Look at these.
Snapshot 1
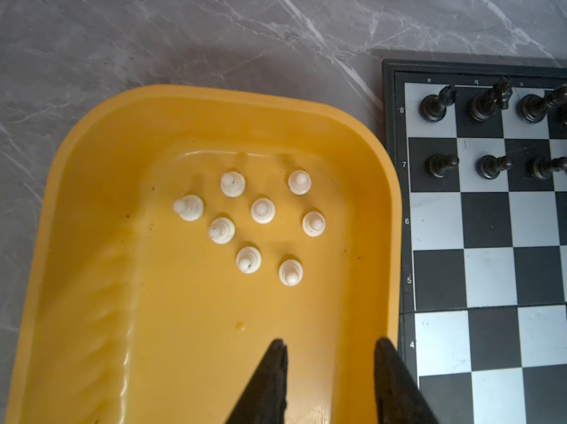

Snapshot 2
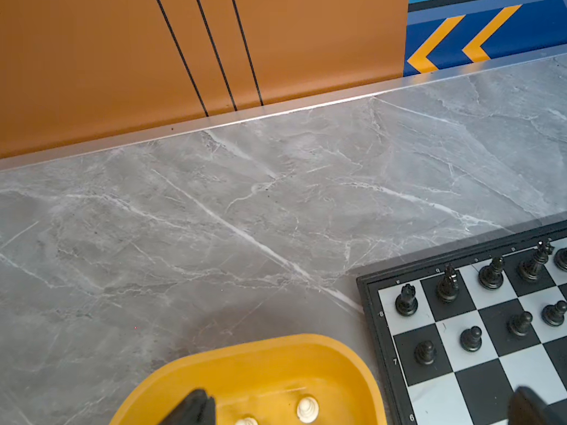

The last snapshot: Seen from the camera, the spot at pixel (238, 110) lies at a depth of 51.9 cm.
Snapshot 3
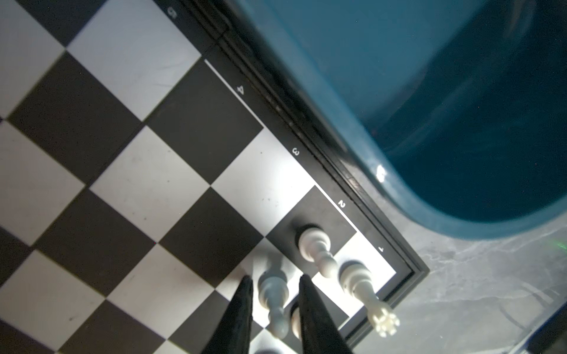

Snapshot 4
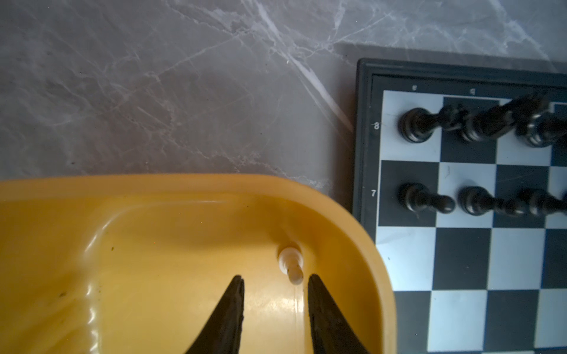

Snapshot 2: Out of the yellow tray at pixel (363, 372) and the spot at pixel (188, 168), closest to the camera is the yellow tray at pixel (363, 372).
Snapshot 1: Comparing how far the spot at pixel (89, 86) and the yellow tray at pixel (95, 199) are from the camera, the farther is the spot at pixel (89, 86).
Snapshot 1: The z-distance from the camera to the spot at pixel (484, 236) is 18.8 cm.
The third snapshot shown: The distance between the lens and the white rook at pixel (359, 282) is 10.0 cm.
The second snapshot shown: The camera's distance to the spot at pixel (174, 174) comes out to 44.2 cm.
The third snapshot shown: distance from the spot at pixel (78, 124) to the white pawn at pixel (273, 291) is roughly 10.9 cm
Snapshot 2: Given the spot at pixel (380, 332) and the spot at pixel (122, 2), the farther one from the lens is the spot at pixel (122, 2).
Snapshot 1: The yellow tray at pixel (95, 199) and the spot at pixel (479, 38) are 28.4 cm apart.
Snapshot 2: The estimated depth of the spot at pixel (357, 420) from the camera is 26.2 cm.
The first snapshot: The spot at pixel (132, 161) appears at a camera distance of 19.3 cm.
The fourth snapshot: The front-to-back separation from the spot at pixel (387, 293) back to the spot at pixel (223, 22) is 5.5 cm.
